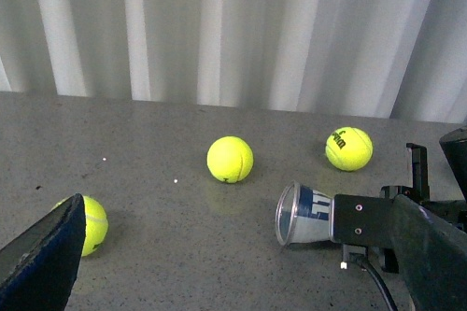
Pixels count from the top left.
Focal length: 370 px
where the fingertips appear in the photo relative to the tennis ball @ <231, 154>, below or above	below
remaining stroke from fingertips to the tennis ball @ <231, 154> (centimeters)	35.9
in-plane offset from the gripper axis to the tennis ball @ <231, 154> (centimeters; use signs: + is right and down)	(3.5, 21.8)
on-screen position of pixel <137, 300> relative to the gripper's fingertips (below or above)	below
